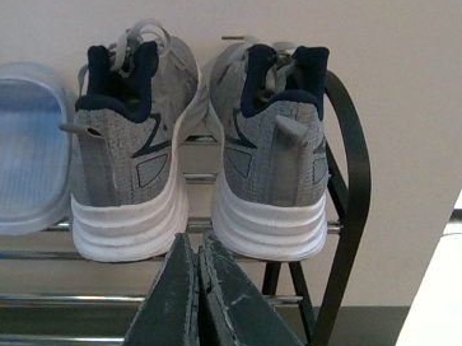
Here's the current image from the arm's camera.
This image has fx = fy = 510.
Estimate the actual length of the sneaker seen at (264, 116).
A: 10.7 inches
B: 5.9 inches
C: 19.4 inches
D: 3.2 inches
B: 5.9 inches
Quick one: is the sneaker seen at (264, 116) under 1.1 inches wide?
A: Yes
B: No
B: No
